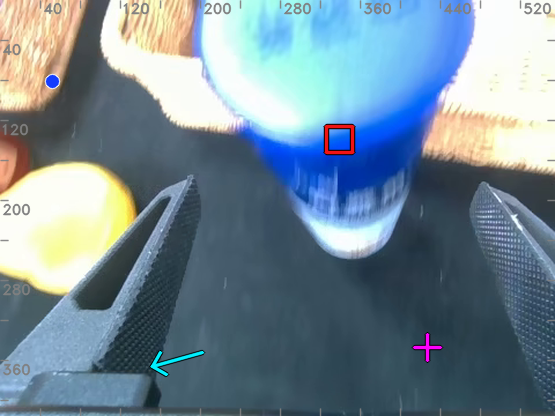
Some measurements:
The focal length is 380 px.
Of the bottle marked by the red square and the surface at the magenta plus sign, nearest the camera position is the bottle marked by the red square.
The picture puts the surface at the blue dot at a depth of 29.2 cm.
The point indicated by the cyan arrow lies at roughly 9.3 cm from the camera.
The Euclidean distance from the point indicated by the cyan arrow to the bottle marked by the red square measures 7.1 cm.
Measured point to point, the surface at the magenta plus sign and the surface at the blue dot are 31.5 cm apart.
